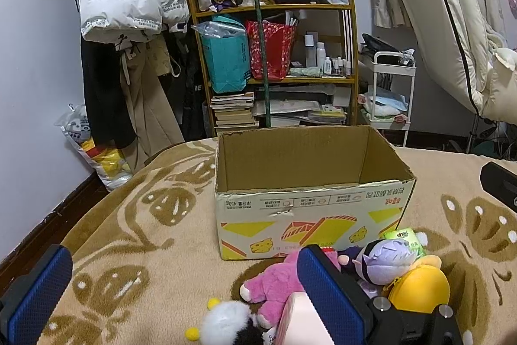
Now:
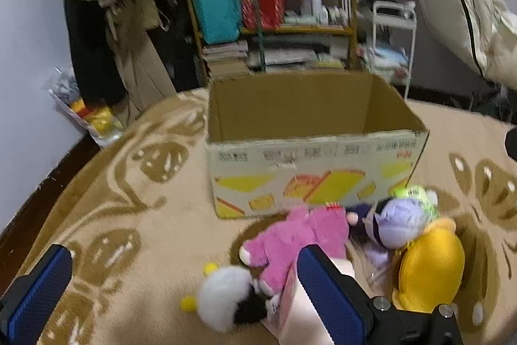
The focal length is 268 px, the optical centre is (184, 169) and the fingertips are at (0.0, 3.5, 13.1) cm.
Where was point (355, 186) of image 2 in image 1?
[348, 231]
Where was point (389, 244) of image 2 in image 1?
[377, 281]
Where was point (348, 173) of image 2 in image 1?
[340, 220]
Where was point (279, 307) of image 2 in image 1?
[275, 338]
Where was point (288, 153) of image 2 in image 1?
[287, 202]
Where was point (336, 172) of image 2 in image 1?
[329, 219]
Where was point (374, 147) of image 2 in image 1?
[364, 196]
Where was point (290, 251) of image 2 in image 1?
[286, 288]
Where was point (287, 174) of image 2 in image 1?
[285, 221]
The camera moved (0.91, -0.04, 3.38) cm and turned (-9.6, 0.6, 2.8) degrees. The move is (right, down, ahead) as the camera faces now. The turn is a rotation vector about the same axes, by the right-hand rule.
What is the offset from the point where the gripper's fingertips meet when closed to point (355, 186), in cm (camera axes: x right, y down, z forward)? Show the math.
Same point in image 1: (348, 231)
Lens distortion: too large to triangulate
Depth by eye ≈ 25.2 cm
Right of the camera ≈ 19.0 cm
Down from the camera ≈ 1.9 cm
Offset = (right, down, depth) − fingertips = (19.0, 1.9, 25.2) − (0.0, 3.5, 13.1) = (19.0, -1.6, 12.1) cm
Is that point where the fingertips would close? no
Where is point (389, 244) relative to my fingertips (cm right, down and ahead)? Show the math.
Same point in image 1: (377, 281)
Lens distortion: too large to triangulate
Depth by eye ≈ 19.1 cm
Right of the camera ≈ 19.4 cm
Down from the camera ≈ 7.1 cm
Offset = (right, down, depth) − fingertips = (19.4, 7.1, 19.1) − (0.0, 3.5, 13.1) = (19.4, 3.6, 6.0) cm
Is that point where the fingertips would close? no
